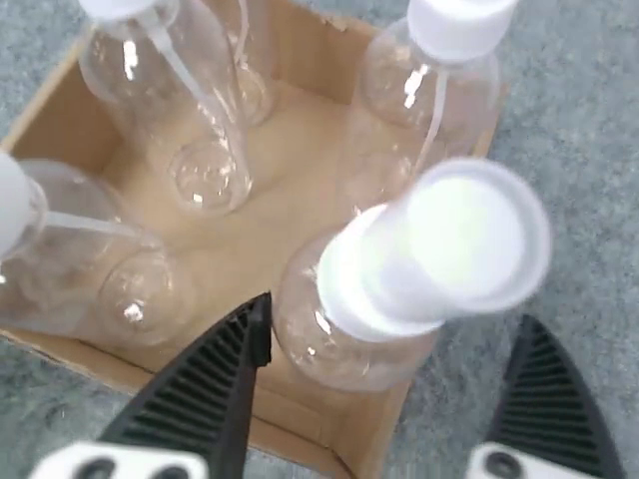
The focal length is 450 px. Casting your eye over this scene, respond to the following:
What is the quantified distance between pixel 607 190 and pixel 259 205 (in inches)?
6.61

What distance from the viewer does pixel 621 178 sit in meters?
0.221

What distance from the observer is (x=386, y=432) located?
0.448 feet

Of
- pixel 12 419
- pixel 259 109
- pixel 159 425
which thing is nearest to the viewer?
pixel 159 425

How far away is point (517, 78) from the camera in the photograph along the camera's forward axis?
0.239 meters

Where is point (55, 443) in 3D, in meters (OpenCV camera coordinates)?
(-0.106, 0.079, 0.174)

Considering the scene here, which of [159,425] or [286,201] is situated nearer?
[159,425]

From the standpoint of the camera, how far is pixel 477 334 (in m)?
0.194

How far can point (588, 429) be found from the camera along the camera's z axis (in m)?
0.083

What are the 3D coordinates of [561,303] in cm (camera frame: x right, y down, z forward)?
(10.3, 2.8, 20.0)

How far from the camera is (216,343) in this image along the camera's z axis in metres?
0.110

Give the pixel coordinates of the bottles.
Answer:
(339,349)

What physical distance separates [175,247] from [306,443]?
0.331 ft

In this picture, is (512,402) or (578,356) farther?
(578,356)

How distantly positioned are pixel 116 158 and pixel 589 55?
254mm

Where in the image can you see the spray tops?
(439, 250)

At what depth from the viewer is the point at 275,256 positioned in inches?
8.03

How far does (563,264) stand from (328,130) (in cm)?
12.7

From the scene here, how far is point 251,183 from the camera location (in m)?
0.217
